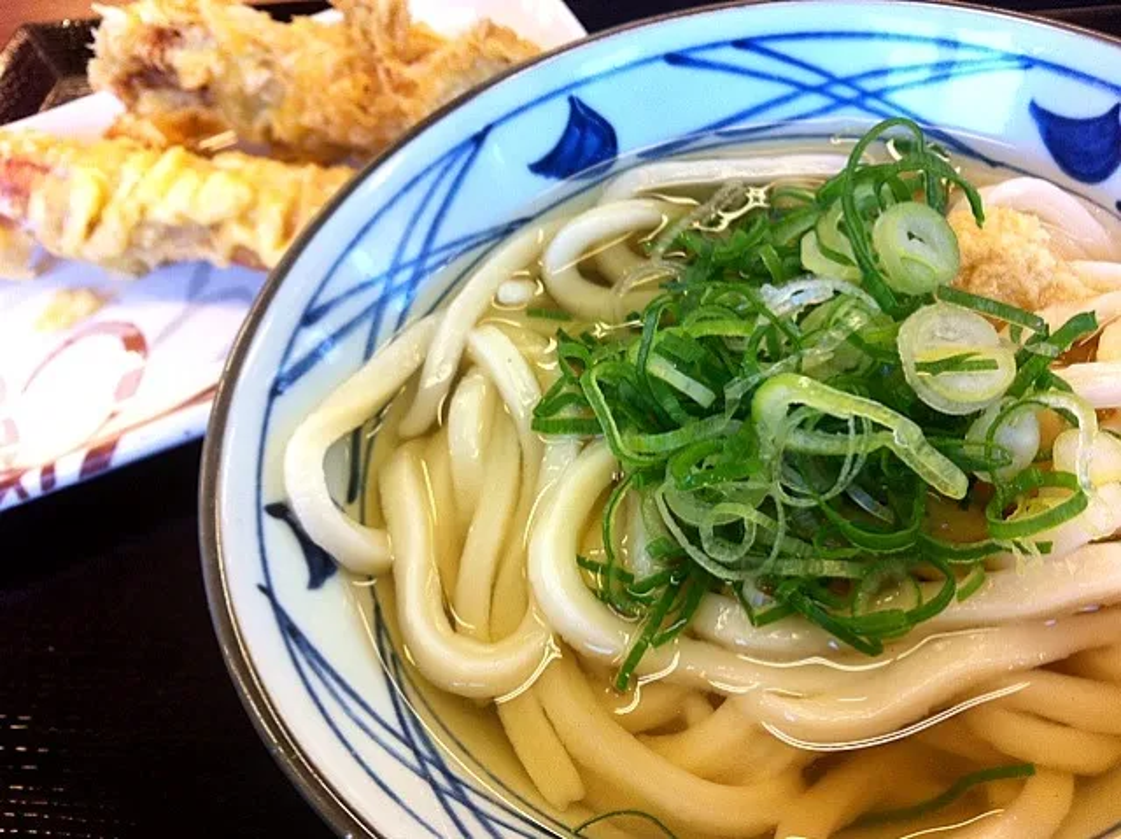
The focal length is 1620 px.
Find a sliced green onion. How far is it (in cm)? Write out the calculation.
Position in the image: (866, 408)
Endpoints: (764, 384), (967, 479)
Apparent span = sqrt((967 - 764)**2 + (479 - 384)**2) = 224 px
Actual span ~ 3.3 cm
Distance from the camera = focal length * actual span / apparent span = 1620 * 3.3 / 224 = 23.9 cm
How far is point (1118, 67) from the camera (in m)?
0.287
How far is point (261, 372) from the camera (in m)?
0.260
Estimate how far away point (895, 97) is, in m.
0.312
